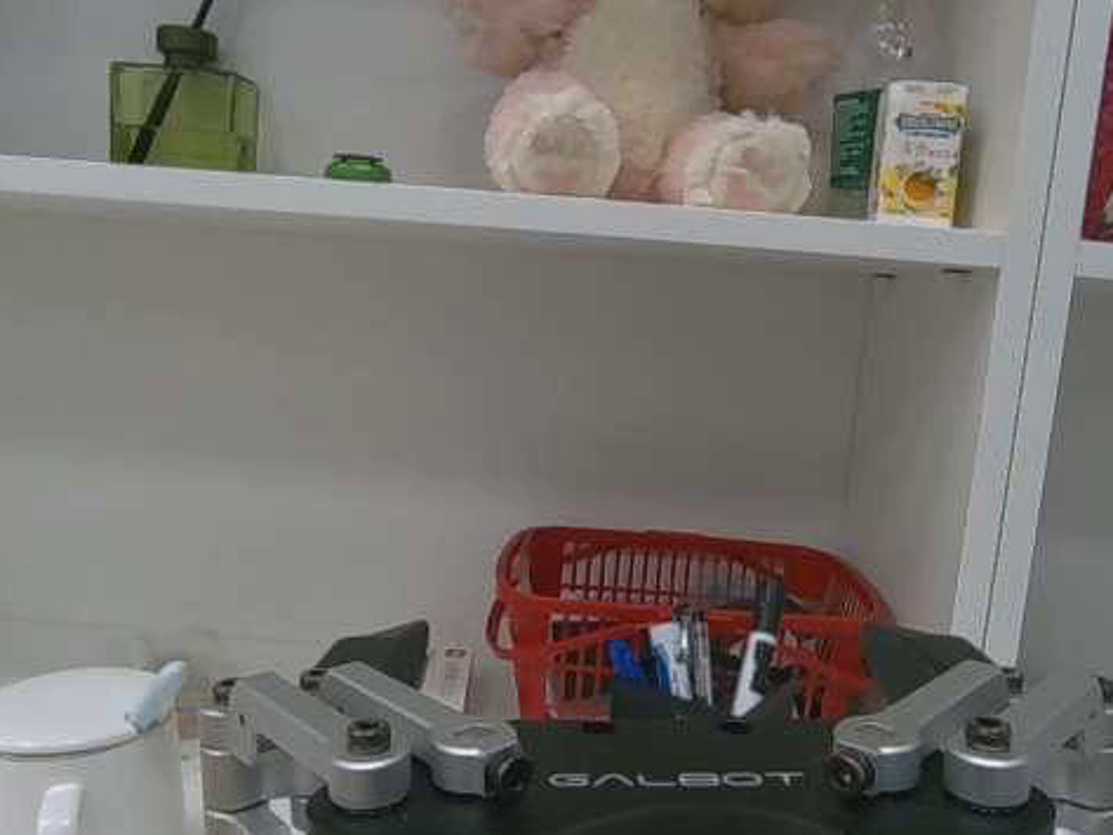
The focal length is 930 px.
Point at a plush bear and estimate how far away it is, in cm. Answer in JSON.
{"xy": [660, 71], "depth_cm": 56.0}
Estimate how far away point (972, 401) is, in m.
0.492
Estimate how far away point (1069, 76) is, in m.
0.452
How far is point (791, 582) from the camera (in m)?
0.717
